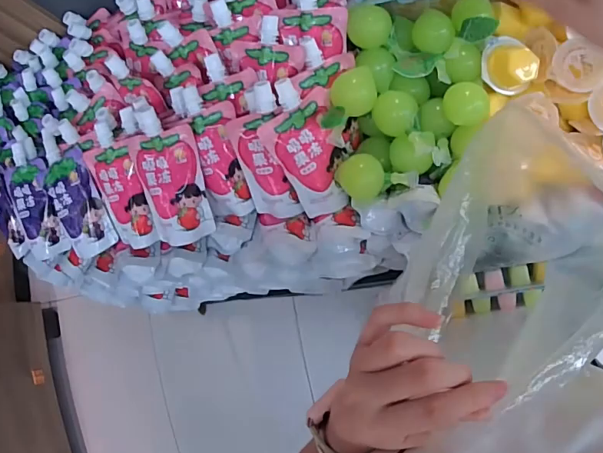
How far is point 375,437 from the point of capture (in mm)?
236

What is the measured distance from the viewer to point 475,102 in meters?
0.409

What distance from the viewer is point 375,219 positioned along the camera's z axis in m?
0.462

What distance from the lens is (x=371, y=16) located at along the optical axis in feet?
1.385

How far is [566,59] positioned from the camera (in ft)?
1.225

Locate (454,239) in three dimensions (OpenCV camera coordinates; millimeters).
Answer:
(87, 7, 257)

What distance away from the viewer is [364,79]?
430 millimetres

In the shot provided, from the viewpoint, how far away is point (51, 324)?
1819mm

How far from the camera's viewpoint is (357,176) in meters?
0.451

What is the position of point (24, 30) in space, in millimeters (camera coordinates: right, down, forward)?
(-368, -237, 484)

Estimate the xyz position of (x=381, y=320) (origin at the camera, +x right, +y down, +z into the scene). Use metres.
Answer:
(0.043, 0.052, 0.253)

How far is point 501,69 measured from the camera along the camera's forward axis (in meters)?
0.409
